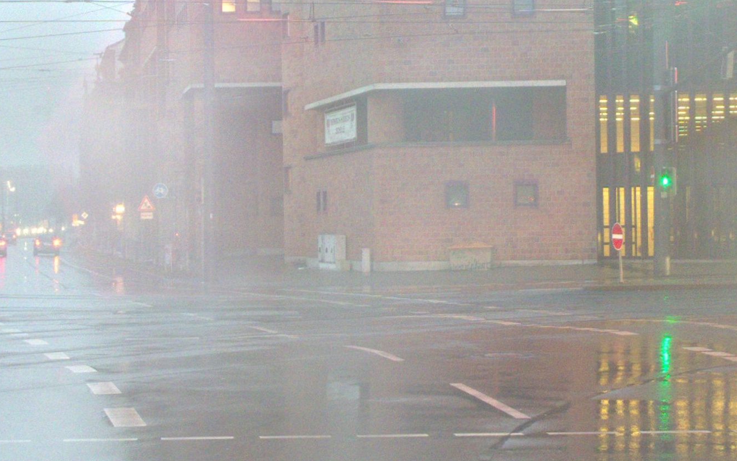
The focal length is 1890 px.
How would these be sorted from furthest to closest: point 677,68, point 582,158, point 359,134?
point 359,134 > point 582,158 > point 677,68

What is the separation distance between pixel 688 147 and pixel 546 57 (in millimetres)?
5813

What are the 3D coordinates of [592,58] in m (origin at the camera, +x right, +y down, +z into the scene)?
(7.82, -5.94, 65.91)

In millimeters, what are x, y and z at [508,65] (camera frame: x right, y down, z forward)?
(4871, -5727, 66058)

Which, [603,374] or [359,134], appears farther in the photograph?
[359,134]

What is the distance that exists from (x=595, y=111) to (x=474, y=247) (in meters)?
6.43

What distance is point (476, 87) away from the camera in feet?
218

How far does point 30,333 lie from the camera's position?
57.4 meters

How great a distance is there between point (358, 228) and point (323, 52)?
918 centimetres

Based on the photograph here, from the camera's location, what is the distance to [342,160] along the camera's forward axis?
74655 millimetres

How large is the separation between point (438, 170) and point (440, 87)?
9.48 ft

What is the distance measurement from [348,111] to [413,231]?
11.4 meters

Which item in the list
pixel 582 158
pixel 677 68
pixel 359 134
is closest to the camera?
pixel 677 68

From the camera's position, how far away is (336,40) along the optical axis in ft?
246

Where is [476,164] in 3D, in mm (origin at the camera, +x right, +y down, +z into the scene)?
(3790, -2295, 66199)

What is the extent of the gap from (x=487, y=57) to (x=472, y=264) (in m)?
7.30

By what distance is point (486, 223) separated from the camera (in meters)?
66.1

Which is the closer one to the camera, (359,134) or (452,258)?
(452,258)

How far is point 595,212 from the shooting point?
2595 inches

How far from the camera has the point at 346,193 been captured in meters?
73.7

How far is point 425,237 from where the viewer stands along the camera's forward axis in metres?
66.3

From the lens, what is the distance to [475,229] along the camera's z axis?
66.2 meters
